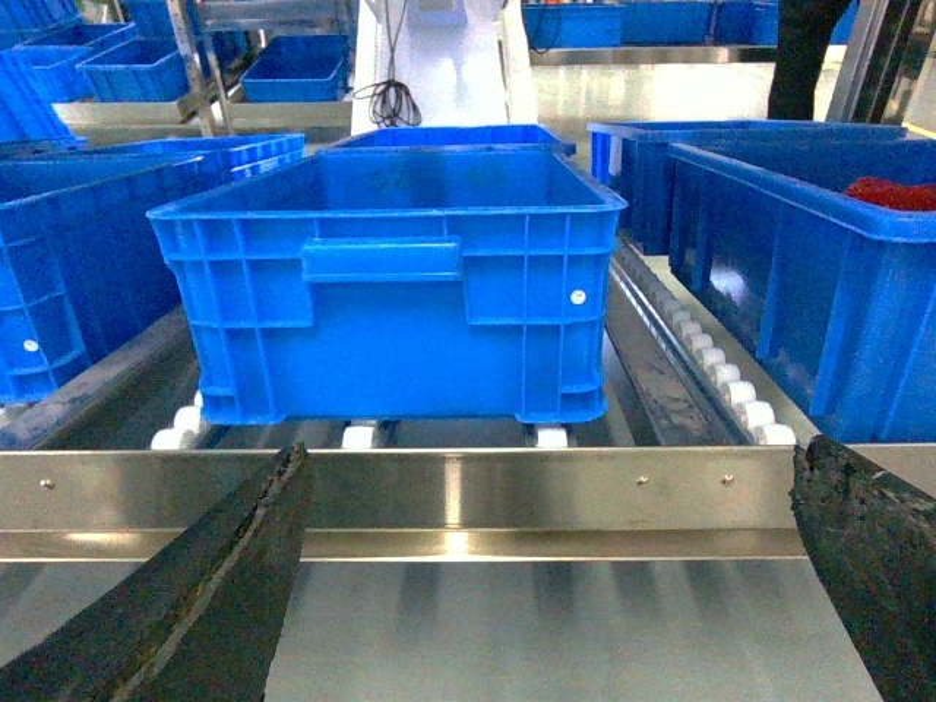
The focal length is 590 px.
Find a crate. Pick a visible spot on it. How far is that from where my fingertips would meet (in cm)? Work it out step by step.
Where the fingertips would meet: at (528, 496), depth: about 10.1 cm
Crate: at (388, 285), depth: about 39.0 cm
Forward = object depth - fingertip depth = 39.0 - 10.1 = 28.9 cm
Right of the fingertips: about -6.8 cm
Down from the fingertips: about -7.5 cm
Straight-line distance = sqrt(forward^2 + right^2 + down^2) = sqrt(28.9^2 + (-6.8)^2 + (-7.5)^2) = 30.6 cm
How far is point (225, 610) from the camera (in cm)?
7.1
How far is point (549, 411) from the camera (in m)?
0.438
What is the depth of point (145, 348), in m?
0.563
